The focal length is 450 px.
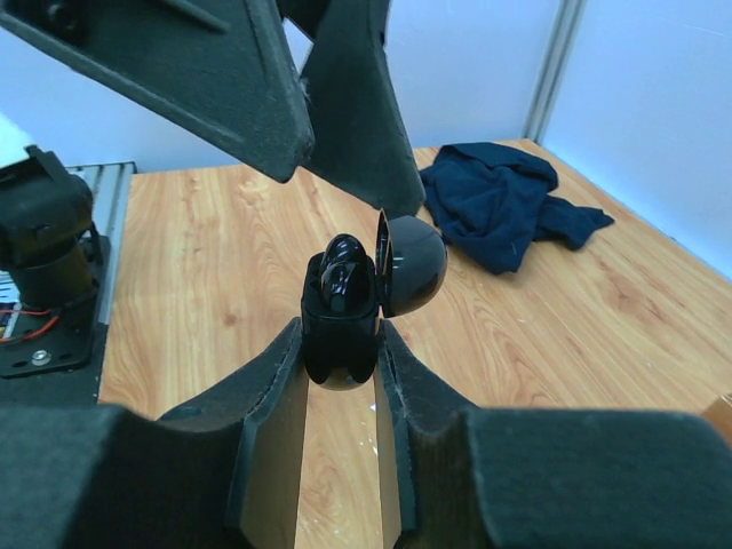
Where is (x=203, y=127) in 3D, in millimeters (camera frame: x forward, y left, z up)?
(99, 36, 32)

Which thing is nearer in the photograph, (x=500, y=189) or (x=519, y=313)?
(x=519, y=313)

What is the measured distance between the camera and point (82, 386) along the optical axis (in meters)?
0.379

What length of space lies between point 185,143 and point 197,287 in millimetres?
323

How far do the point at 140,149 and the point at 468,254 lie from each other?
1.711 feet

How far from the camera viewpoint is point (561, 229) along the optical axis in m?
0.565

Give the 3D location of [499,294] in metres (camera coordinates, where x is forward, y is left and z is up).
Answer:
(0.502, -0.154, -0.026)

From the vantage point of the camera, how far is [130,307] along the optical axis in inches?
17.93

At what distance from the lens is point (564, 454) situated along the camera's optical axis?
0.032 metres

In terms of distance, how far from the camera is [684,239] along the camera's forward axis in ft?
2.031

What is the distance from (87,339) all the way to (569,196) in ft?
2.186

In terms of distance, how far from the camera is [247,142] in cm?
9.6

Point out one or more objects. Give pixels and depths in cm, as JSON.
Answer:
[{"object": "black charging case", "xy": [340, 353], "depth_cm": 10.9}]

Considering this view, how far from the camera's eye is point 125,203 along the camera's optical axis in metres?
0.604

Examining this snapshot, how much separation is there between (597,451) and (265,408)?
0.058m

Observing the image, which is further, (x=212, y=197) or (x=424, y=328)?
(x=212, y=197)

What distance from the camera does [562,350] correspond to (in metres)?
0.442

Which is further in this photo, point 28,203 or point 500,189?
point 500,189
